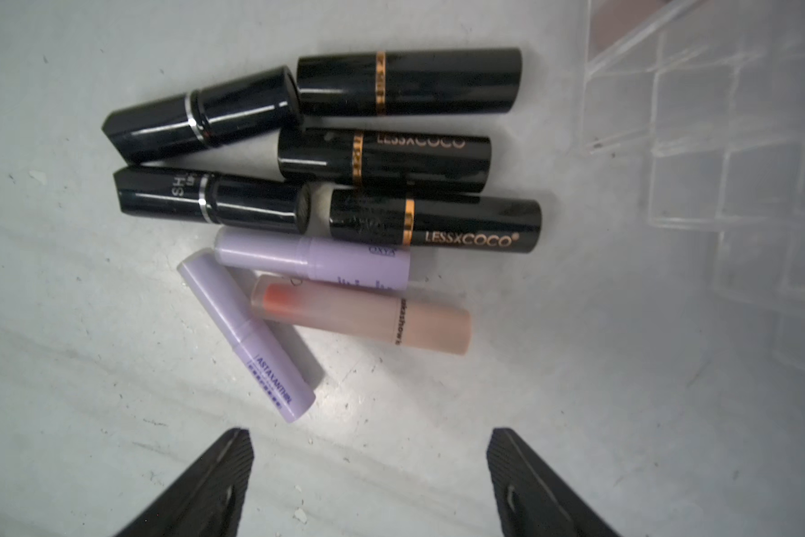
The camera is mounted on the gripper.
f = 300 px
**Question:** What distance is the lavender tube at (x=250, y=338) from the robot's fingertips, in cm?
**Answer:** 6.8

